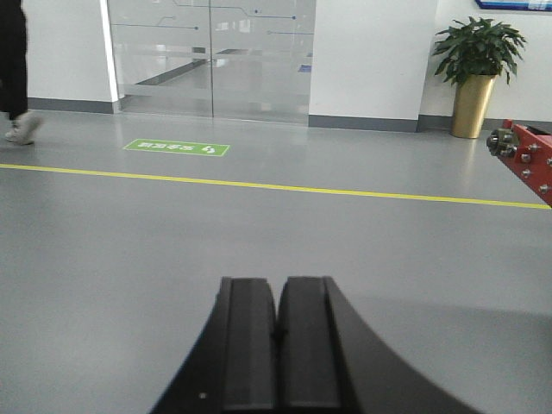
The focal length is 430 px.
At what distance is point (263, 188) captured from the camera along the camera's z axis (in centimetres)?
246.4

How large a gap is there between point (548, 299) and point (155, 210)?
1.738 metres

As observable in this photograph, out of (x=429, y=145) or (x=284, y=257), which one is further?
(x=429, y=145)

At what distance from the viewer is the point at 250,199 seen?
2.325 m

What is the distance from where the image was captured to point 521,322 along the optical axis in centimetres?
148.1

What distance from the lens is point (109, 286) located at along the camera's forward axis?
5.204 feet

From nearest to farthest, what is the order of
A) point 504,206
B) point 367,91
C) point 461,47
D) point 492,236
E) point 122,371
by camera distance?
point 122,371 < point 492,236 < point 504,206 < point 461,47 < point 367,91

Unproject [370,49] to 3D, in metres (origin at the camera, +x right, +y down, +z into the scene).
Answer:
(0.765, -1.161, 3.463)

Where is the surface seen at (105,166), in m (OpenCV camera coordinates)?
(-1.076, -0.173, 2.722)

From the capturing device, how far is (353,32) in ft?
11.276

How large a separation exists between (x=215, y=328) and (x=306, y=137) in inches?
132.94

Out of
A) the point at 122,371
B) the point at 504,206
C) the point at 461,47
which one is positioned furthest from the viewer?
the point at 461,47

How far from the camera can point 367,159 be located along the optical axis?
9.806 ft

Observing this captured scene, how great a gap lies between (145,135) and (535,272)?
107.31 inches

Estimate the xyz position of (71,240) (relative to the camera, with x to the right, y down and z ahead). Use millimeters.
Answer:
(-895, 206, 1886)

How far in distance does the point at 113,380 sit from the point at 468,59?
10.465ft

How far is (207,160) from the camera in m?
2.876

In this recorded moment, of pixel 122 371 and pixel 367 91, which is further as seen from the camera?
pixel 367 91

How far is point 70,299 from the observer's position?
151.4 cm

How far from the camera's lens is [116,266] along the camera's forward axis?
1.709 meters

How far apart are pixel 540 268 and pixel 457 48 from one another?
2.071 meters

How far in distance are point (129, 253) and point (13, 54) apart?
1.777 meters

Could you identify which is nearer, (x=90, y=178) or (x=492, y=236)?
(x=492, y=236)
